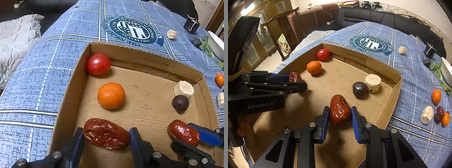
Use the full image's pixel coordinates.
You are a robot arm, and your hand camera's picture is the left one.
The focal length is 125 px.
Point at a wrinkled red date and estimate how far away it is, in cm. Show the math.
Pixel: (105, 136)
Opposite edges: (83, 128), (130, 140)
Span in the image = sqrt((130 - 83)**2 + (140 - 128)**2) = 49 px
Real span ~ 4.3 cm
Distance = focal length * real span / span in the image = 125 * 4.3 / 49 = 11.0 cm
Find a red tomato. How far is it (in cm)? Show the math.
Pixel: (98, 64)
Opposite edges: (86, 68), (109, 60)
Span in the image = sqrt((109 - 86)**2 + (68 - 60)**2) = 24 px
Real span ~ 3.2 cm
Distance = focal length * real span / span in the image = 125 * 3.2 / 24 = 16.7 cm
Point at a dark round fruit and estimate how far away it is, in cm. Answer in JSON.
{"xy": [180, 103], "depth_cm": 14.9}
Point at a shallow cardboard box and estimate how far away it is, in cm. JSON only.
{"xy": [146, 58], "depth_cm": 16.7}
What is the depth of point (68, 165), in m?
0.07
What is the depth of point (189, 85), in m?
0.16
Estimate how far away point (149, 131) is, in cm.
14.0
